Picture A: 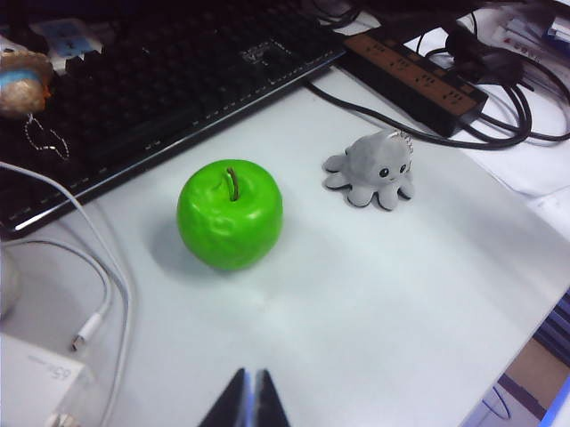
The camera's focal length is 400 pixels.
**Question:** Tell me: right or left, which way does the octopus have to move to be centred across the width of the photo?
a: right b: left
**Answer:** b: left

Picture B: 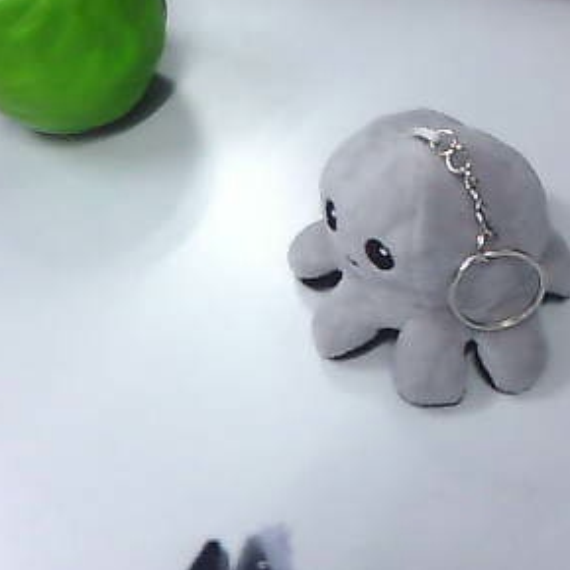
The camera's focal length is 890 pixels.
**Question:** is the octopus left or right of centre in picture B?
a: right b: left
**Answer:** a: right

